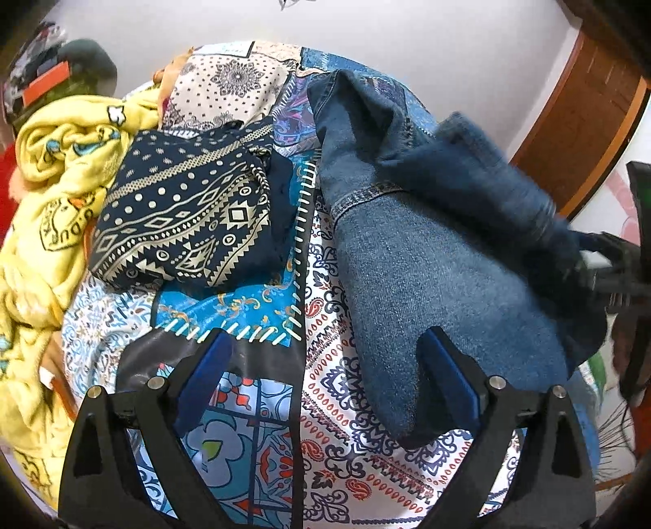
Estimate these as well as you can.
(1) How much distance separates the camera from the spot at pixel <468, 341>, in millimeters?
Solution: 106
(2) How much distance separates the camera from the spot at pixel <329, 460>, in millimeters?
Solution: 117
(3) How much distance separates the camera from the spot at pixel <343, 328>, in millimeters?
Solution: 176
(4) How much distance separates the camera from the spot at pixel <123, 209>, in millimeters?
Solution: 181
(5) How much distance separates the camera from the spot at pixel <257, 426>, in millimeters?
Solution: 136
